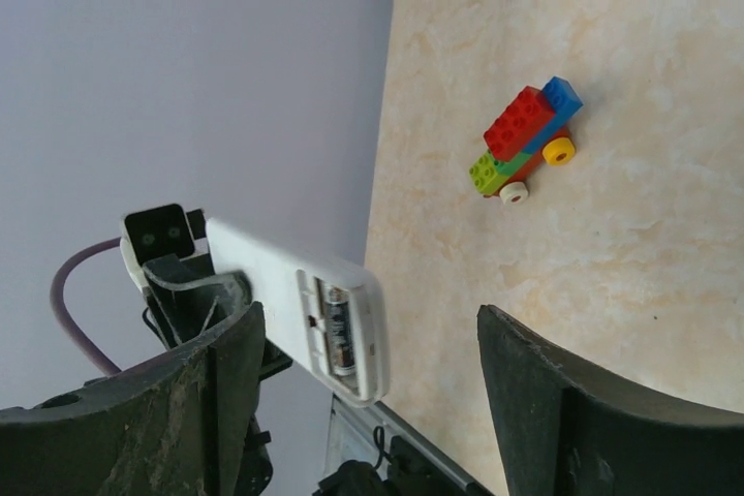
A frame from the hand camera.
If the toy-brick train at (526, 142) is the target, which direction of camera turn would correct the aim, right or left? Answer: right
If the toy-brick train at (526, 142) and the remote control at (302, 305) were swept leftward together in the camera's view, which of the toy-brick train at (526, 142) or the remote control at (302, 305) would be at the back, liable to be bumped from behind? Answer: the toy-brick train
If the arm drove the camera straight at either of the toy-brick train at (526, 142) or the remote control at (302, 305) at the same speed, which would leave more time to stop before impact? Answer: the toy-brick train
